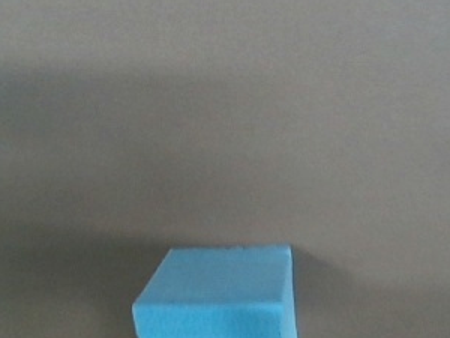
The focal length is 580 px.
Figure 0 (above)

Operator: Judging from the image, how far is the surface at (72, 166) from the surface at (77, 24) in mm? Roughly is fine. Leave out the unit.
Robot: 65
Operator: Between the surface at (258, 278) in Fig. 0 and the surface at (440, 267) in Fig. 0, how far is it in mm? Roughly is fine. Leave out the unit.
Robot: 90
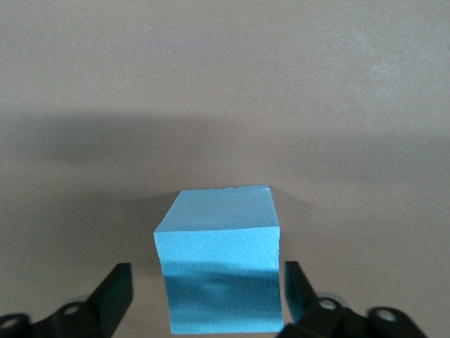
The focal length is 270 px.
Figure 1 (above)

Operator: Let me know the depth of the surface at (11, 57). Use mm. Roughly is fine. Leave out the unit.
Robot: 166
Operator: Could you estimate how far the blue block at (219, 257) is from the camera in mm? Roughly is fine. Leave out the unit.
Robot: 124
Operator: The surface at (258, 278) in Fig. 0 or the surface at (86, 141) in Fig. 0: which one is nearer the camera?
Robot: surface at (258, 278) in Fig. 0
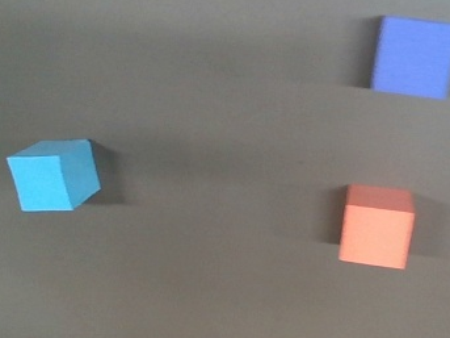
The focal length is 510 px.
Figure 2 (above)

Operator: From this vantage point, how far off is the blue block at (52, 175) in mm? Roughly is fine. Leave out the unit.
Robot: 535
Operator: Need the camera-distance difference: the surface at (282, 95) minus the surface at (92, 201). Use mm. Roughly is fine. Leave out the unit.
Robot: -104
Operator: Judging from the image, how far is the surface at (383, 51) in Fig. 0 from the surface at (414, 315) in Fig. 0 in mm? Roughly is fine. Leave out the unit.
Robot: 125
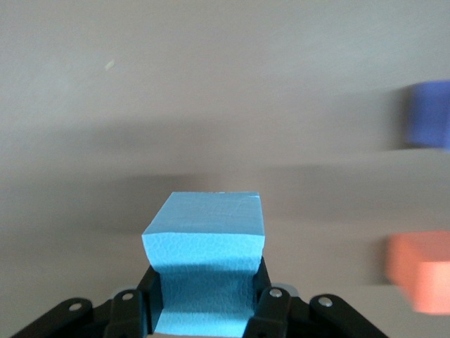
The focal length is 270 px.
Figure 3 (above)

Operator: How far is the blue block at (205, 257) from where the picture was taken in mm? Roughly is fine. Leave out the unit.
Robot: 127
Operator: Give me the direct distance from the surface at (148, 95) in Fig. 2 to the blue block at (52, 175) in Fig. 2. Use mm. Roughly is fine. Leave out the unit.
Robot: 126
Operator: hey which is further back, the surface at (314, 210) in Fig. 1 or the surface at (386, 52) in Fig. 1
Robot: surface at (314, 210) in Fig. 1
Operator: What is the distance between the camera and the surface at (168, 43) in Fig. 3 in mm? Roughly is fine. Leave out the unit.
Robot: 272
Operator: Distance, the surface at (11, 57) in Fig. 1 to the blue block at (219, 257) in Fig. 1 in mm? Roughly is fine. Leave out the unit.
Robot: 175
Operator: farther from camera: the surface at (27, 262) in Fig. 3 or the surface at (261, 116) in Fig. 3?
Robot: surface at (27, 262) in Fig. 3
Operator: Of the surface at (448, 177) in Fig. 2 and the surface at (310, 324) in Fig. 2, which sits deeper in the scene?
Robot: surface at (310, 324) in Fig. 2
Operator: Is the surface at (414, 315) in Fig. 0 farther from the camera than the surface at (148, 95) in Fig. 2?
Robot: nope
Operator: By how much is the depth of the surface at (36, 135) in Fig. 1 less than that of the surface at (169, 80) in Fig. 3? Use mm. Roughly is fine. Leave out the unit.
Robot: 103
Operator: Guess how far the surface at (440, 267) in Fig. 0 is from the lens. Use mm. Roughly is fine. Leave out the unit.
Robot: 262
